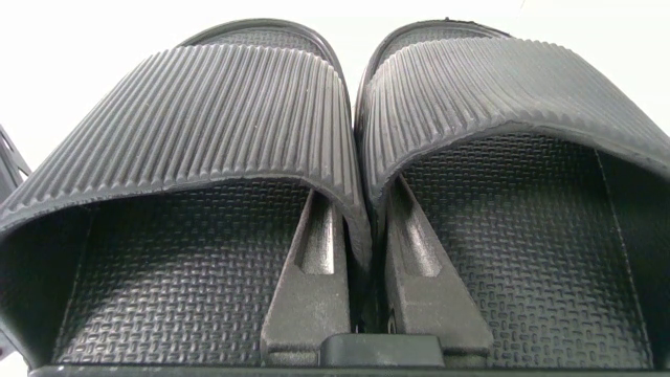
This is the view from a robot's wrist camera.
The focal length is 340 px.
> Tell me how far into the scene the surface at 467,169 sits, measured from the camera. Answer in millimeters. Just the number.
118
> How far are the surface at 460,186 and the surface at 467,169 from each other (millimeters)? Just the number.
7
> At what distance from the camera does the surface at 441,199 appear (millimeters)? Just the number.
113
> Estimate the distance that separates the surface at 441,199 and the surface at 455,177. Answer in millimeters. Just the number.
11
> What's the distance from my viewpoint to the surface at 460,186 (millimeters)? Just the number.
116
